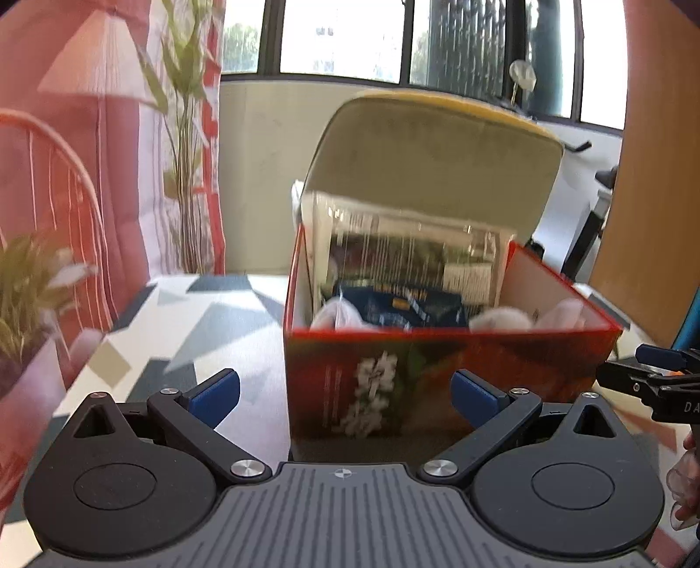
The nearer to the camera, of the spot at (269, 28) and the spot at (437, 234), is the spot at (437, 234).
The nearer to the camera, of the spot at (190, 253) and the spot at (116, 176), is the spot at (116, 176).
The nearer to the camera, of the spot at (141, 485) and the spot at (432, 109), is the spot at (141, 485).
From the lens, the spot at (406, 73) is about 149.1cm away.
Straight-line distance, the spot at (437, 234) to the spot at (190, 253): 54.1cm.
